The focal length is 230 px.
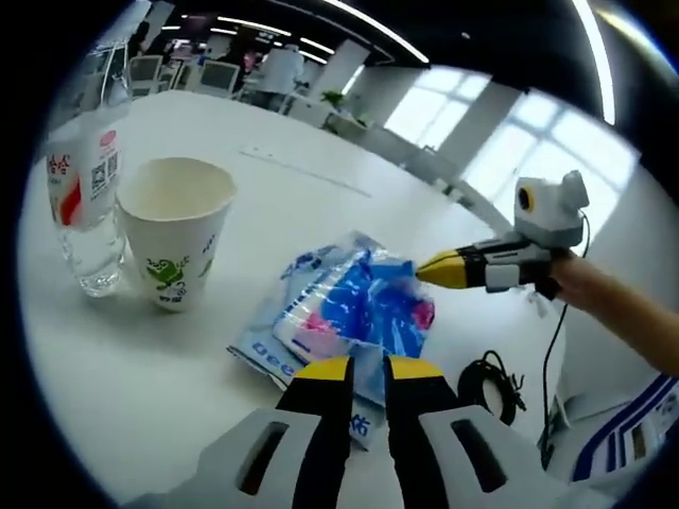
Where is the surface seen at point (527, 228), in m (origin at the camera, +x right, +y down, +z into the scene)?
(0.169, -0.032, 0.181)

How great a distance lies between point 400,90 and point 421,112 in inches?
39.04

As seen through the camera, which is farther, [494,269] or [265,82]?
[265,82]

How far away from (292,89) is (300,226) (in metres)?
2.751

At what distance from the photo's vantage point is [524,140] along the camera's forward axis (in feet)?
5.993

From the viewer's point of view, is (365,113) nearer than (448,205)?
No

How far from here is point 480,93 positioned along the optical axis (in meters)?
2.278

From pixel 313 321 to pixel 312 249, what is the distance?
0.106 meters

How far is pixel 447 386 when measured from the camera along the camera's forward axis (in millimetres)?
74

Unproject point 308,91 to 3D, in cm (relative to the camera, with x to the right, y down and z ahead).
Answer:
(-122.0, -388.0, 401.0)

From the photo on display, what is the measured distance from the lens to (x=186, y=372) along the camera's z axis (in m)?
0.090

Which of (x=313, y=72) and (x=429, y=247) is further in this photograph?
(x=313, y=72)

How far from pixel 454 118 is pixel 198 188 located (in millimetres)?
3610

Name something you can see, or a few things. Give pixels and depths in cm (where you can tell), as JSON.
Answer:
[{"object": "clear water bottle", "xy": [90, 191]}, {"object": "white paper cup", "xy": [175, 228], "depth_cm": 7.1}, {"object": "white table", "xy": [138, 371]}, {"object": "long white power strip", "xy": [308, 170], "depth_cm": 40.8}, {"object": "black cable", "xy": [490, 384]}]

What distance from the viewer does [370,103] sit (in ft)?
13.713

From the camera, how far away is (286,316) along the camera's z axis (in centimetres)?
14.7

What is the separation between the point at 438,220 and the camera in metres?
0.680

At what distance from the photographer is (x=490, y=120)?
218.0 cm
